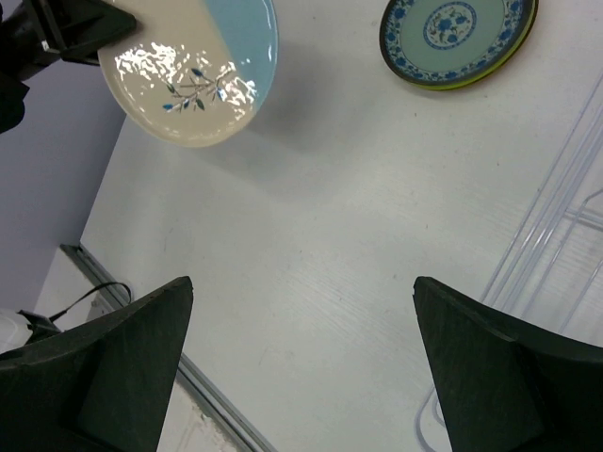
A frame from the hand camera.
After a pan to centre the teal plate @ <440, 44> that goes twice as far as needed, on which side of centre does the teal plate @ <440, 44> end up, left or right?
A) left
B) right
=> A
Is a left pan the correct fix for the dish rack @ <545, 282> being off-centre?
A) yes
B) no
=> B
